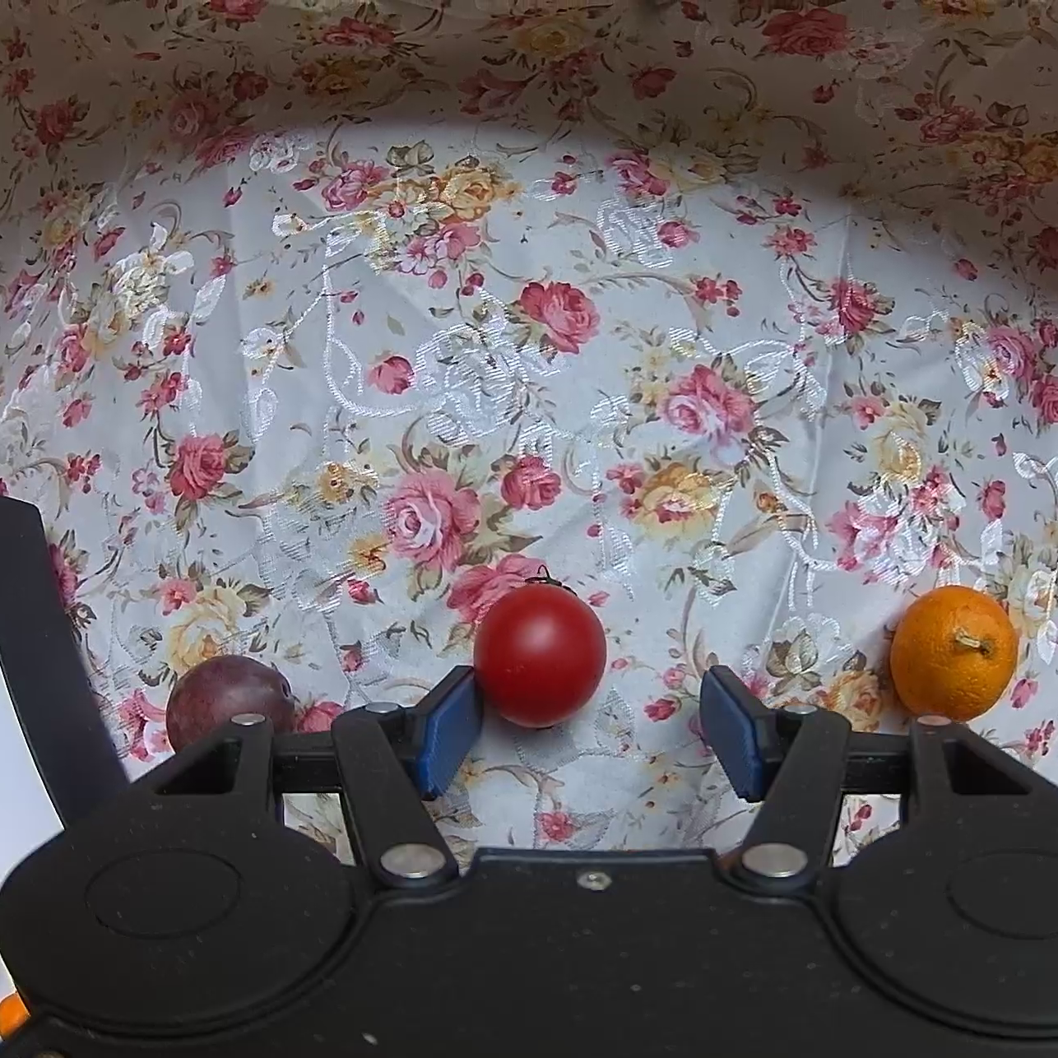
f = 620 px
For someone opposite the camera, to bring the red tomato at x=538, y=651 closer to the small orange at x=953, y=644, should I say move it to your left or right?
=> left
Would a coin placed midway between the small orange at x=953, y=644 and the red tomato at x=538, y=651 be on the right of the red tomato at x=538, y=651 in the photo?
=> yes
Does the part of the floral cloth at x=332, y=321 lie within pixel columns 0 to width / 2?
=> yes
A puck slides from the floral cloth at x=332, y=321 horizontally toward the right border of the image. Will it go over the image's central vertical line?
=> yes
